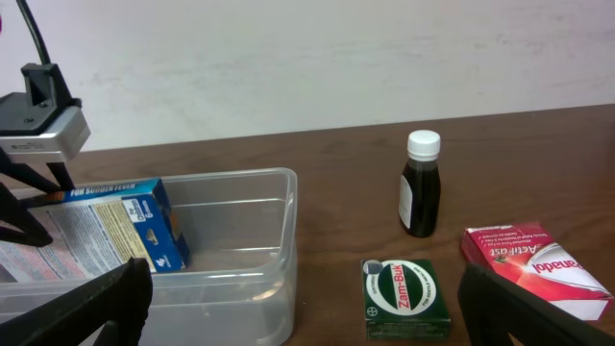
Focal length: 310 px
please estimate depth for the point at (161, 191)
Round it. approximately 29 centimetres
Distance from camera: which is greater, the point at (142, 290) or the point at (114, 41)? the point at (114, 41)
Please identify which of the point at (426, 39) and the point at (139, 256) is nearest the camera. the point at (139, 256)
